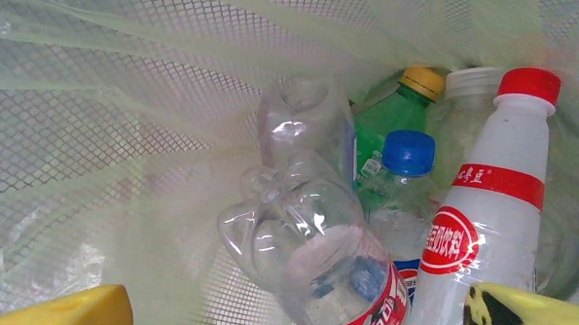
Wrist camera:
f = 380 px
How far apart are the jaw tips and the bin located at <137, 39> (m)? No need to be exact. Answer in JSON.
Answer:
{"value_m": 0.10}
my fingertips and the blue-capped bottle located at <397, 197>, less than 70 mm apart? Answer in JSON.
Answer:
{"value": false}
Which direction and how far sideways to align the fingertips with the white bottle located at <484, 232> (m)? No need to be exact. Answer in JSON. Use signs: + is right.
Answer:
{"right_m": 0.09}
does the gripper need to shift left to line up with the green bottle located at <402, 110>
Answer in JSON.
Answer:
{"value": false}
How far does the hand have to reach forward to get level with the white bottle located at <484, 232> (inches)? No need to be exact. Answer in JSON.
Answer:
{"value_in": 3}
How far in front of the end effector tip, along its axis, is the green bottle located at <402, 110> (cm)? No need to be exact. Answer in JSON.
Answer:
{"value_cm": 20}
